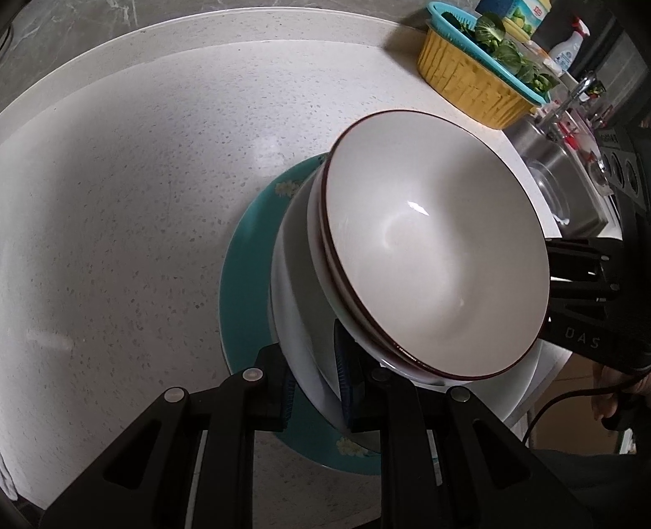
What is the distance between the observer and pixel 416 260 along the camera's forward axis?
15.7 centimetres

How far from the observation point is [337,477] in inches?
6.06

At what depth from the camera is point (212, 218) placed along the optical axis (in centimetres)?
19.6

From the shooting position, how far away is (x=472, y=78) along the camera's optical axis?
1.055 feet

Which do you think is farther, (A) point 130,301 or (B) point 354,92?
(B) point 354,92

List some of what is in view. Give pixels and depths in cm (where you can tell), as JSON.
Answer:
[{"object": "large white dish", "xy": [294, 293], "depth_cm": 10.2}, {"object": "white speckled counter", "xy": [136, 200], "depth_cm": 18.2}, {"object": "teal flowered plate", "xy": [244, 276]}, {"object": "steel sink", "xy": [566, 192]}]

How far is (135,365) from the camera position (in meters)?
0.148

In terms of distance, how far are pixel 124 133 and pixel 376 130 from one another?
29.2cm

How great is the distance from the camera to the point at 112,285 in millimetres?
159

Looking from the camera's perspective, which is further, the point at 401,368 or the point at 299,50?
the point at 299,50

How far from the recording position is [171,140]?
212mm

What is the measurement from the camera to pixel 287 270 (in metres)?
0.103

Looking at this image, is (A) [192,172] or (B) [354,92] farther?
(B) [354,92]

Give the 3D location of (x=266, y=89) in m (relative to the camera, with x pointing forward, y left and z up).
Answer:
(0.272, 0.075, 0.226)

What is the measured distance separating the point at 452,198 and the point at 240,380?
0.151 m

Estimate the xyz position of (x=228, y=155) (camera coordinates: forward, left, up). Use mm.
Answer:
(220, 93, 105)

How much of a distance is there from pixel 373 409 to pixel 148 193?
238 millimetres

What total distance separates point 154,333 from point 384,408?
175 mm
